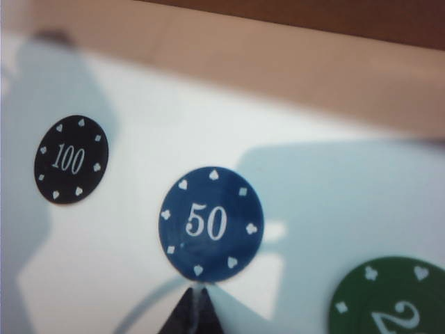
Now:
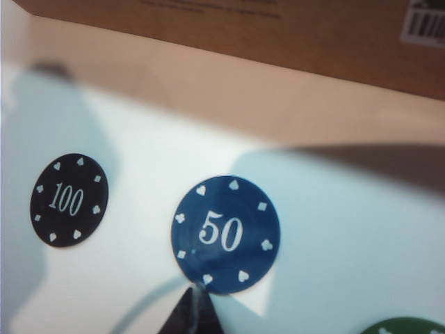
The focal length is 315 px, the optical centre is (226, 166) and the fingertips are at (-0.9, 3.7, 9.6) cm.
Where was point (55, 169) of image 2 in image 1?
[58, 131]
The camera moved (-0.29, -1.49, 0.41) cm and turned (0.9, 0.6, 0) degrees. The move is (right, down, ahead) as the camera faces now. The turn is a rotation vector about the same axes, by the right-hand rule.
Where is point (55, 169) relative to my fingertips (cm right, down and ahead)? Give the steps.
In image 1: (58, 131)
Lens distortion: small
With the camera's turn undone = (58, 131) rotated by (-0.9, -0.6, 0) degrees = (54, 136)
Shift in y = 136 - 169 = -33 px
Pixels from centre = 136 - 166 = -30 px
Depth = (focal length × move down - pixels from centre × move ahead) / shift = (315 × (-1.49) - (-30) × 0.41) / (-33) = (-469.35 - (-12.3)) / (-33) = -457.05 / (-33) = 13.8 cm
Right of the camera = (x - centre x) × depth / focal length = (55 - 226) × 13.8 / 315 = -7.5 cm
Down from the camera = (y - centre y) × depth / focal length = (169 - 166) × 13.8 / 315 = 0.1 cm
Offset = (right, down, depth) - fingertips = (-7.5, 0.1, 13.8) - (-0.9, 3.7, 9.6) = (-6.6, -3.6, 4.2) cm
Between the fingers? no
